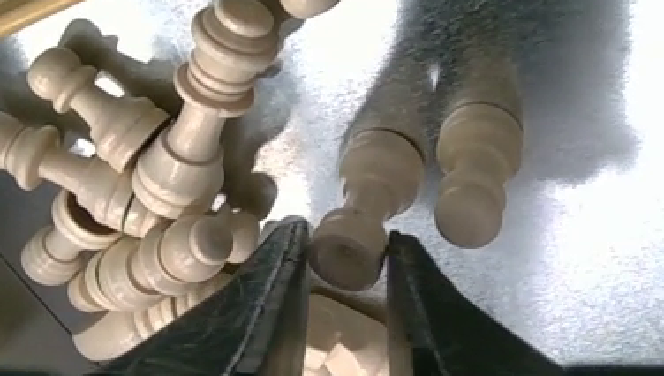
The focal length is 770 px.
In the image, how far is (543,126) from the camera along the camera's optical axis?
5.82 inches

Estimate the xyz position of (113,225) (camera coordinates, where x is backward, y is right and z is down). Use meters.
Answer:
(-0.168, -0.047, 0.008)

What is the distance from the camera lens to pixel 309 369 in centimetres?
18.7

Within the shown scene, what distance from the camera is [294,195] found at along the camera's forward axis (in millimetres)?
174

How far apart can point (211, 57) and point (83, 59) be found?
0.126 feet

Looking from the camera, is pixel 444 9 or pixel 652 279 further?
pixel 652 279

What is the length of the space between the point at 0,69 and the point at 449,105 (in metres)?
0.10

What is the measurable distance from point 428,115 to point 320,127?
23mm

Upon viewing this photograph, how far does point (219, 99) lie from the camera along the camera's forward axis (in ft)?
0.47

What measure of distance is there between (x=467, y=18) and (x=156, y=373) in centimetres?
8.8

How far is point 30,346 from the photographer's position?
222 millimetres

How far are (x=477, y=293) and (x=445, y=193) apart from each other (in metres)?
0.05

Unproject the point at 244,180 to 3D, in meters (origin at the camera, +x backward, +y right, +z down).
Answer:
(-0.172, -0.019, -0.002)

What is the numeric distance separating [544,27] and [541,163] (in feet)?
0.10

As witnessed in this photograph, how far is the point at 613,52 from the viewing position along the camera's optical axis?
0.442 ft

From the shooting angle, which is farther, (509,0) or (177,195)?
(177,195)

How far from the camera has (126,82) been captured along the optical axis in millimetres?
162

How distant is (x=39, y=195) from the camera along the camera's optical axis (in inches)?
7.60

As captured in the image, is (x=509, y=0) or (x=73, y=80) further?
(x=73, y=80)

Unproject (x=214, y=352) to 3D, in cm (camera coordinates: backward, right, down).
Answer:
(-8.7, -1.3, 1.8)

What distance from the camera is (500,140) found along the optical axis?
0.460 feet
